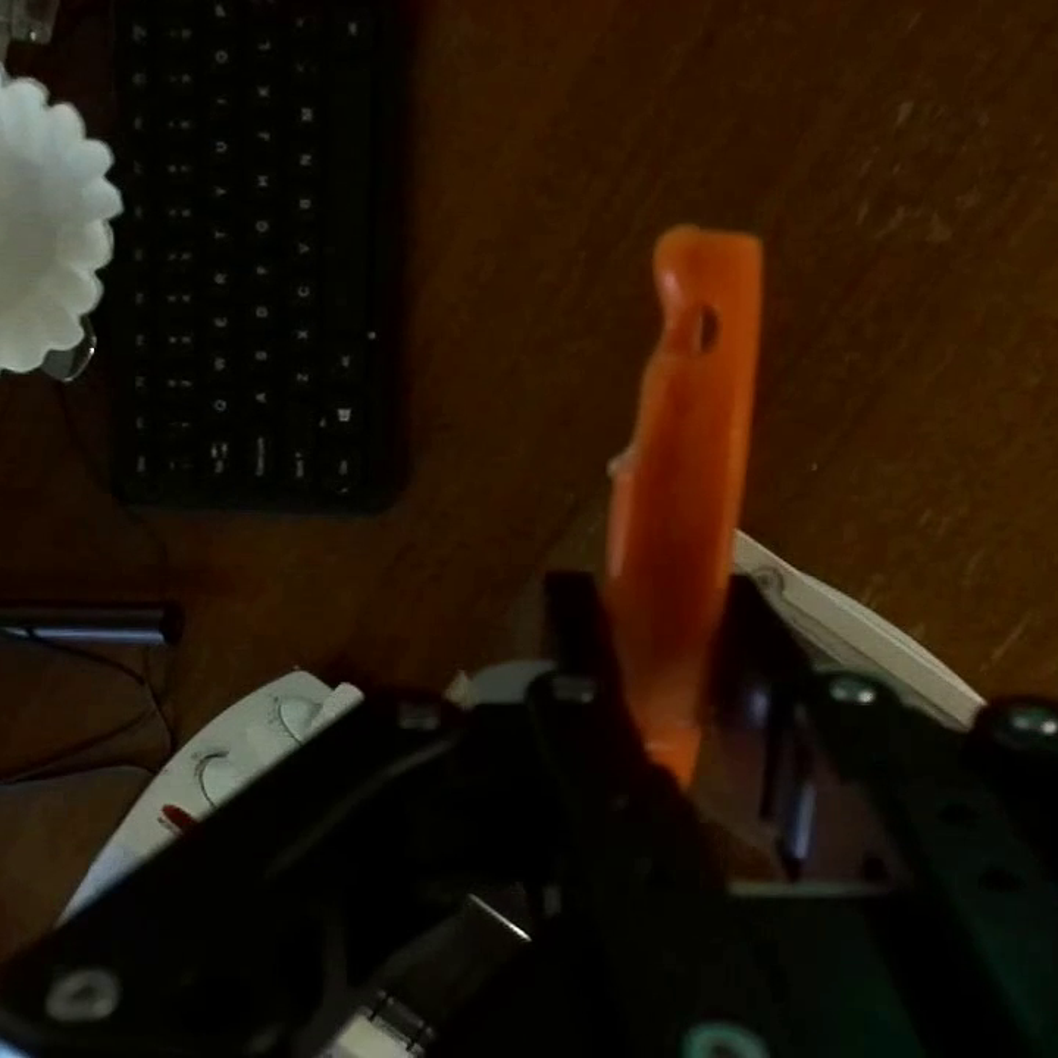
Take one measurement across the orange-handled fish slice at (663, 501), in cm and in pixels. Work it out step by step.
Actual size ≈ 1.8 cm
Endpoints: (613, 494), (740, 514)
Apparent size = √((740 − 613)² + (514 − 494)²) = 129 px
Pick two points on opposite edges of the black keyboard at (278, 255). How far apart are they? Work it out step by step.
Actual size ≈ 12.9 cm
Endpoints: (115, 255), (398, 255)
Apparent size = 398 − 115 = 283 px
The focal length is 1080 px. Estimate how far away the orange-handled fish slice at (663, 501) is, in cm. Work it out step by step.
Distance from the camera = focal length × actual size ÷ apparent size = 1080 × 1.8 ÷ 129 = 15.1 cm
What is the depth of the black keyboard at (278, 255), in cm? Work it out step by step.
Distance from the camera = focal length × actual size ÷ apparent size = 1080 × 12.9 ÷ 283 = 49.2 cm
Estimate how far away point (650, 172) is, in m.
0.463
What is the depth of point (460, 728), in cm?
12.0
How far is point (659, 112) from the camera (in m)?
0.458
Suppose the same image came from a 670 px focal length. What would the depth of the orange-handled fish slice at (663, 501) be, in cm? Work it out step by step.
Distance from the camera = focal length × actual size ÷ apparent size = 670 × 1.8 ÷ 129 = 9.3 cm
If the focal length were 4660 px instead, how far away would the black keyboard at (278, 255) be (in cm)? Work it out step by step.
Distance from the camera = focal length × actual size ÷ apparent size = 4660 × 12.9 ÷ 283 = 212.4 cm
